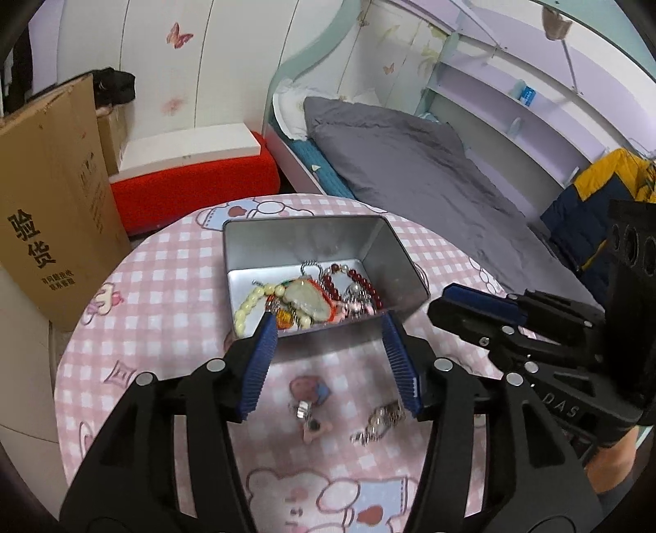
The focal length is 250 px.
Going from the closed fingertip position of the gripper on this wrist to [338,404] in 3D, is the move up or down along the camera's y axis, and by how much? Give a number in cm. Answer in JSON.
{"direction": "down", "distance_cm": 8.2}

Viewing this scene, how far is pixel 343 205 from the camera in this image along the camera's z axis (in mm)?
329

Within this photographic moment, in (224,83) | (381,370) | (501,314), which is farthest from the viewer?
(224,83)

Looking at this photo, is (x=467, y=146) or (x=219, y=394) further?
(x=467, y=146)

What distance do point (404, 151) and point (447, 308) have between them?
42.18 inches

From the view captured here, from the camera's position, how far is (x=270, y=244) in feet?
0.684

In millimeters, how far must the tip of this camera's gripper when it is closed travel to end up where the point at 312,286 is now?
89

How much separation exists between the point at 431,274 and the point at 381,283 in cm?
9.5

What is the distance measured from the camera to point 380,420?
0.549 feet

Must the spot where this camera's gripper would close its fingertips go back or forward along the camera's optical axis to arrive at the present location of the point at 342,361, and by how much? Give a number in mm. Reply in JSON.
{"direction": "forward", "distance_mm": 65}

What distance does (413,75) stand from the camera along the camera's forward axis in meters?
1.347

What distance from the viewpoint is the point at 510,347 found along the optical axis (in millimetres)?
89

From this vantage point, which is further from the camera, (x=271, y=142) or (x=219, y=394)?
(x=271, y=142)

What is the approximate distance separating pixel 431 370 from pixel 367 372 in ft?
0.445

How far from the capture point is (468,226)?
0.792m

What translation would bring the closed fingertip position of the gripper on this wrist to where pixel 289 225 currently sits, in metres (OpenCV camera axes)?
(-0.032, -0.056, 0.069)

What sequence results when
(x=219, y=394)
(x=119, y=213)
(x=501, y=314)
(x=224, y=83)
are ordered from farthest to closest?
(x=224, y=83)
(x=119, y=213)
(x=501, y=314)
(x=219, y=394)

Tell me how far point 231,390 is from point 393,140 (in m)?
1.217

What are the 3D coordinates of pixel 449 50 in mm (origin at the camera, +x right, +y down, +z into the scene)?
(847, -1438, 1216)

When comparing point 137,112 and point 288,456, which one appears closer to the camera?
point 288,456

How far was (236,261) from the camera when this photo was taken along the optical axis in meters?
0.212

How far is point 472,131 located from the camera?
4.493 feet

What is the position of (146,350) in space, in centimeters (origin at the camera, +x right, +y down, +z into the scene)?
(-14.5, 7.7, 14.9)

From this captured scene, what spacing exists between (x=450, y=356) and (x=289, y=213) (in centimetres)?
23.5

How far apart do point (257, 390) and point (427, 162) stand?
117.0 centimetres

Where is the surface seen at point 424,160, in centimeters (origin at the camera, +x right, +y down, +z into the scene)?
(42.4, -41.5, 104.0)

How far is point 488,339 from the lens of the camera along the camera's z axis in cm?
10.3
